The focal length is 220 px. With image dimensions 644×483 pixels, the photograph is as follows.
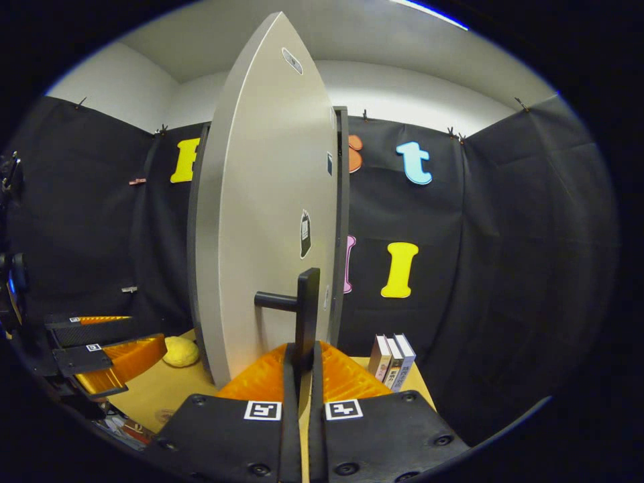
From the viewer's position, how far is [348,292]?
2.613 feet

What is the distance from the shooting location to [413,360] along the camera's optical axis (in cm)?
38.3

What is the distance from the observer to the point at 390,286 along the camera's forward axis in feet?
2.58

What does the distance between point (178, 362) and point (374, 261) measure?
851 millimetres

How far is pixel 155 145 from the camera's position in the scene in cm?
74.3

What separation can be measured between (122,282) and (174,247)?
33.3cm

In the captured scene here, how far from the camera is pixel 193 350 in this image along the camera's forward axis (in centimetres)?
58.4

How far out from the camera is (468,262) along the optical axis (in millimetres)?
717

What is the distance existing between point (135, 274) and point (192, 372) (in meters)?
0.57

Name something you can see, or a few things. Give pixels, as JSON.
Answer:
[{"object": "tan table", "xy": [159, 389]}]

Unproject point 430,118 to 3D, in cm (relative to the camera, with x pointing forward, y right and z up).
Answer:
(76.4, 53.5, 66.3)

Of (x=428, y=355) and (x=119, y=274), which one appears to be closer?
(x=119, y=274)

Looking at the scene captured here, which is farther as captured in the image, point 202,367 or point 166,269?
point 166,269

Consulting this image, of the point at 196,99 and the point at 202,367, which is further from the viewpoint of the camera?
the point at 196,99

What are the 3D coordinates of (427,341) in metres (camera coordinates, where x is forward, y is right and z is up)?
(0.784, 0.491, -0.500)

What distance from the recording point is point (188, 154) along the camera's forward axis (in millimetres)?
750

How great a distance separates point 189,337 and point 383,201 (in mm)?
1043

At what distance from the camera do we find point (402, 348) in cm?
44.3
